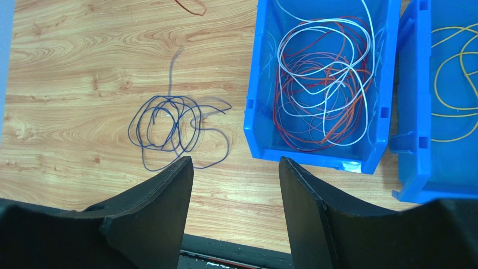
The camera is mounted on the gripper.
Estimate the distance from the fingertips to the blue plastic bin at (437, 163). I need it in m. about 0.308 metres
